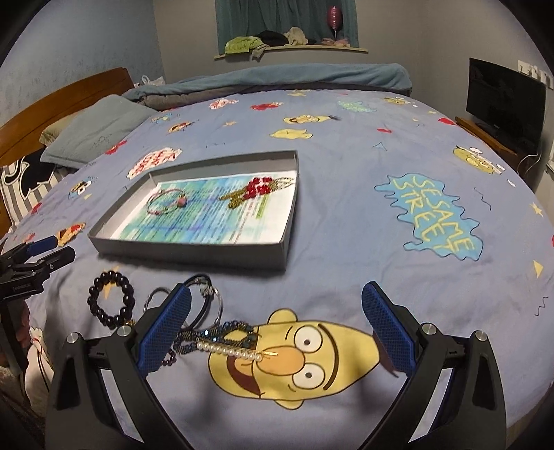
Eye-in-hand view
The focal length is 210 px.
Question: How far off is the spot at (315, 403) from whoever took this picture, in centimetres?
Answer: 11.7 cm

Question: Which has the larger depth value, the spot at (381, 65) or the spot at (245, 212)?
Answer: the spot at (381, 65)

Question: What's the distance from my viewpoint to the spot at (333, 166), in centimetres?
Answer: 32.1 cm

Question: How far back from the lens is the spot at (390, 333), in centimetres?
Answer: 7.2 cm

